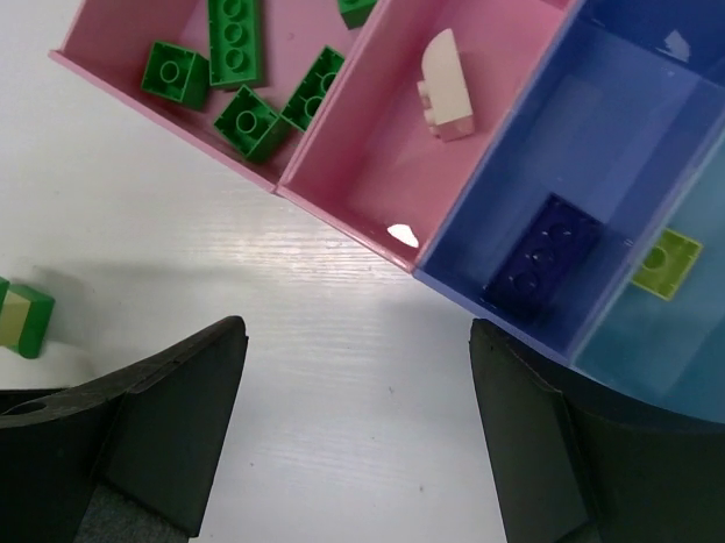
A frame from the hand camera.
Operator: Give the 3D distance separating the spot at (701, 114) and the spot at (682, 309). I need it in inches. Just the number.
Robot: 4.0
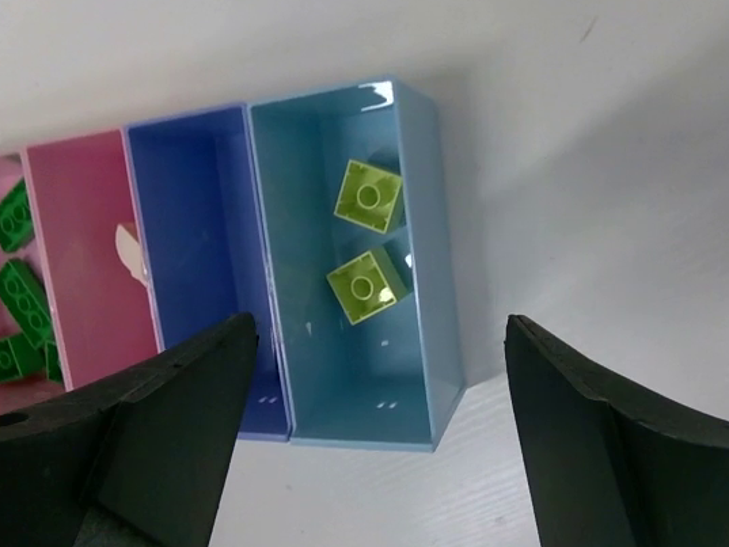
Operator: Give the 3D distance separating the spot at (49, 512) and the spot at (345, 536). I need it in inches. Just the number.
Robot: 12.7
